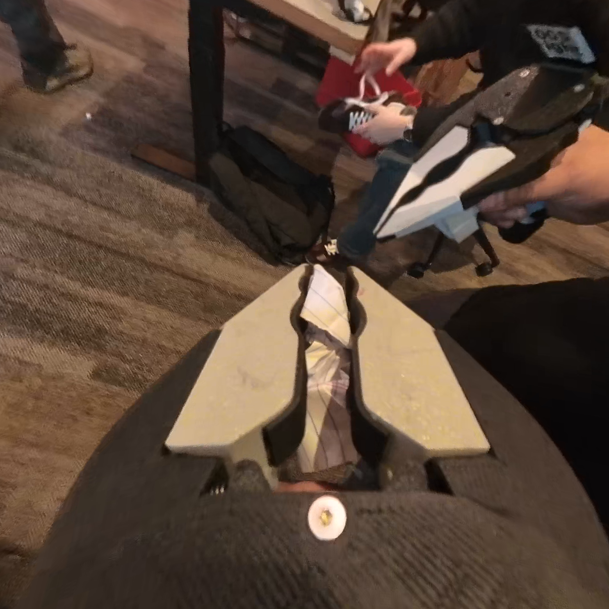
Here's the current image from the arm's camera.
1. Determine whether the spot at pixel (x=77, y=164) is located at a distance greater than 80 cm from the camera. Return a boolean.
True
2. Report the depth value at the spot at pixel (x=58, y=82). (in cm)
125.5 cm.
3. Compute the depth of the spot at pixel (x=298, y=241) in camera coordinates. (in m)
1.127 m.
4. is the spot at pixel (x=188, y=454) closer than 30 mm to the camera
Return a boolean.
False
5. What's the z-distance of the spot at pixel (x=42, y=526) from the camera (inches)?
30.6 in.
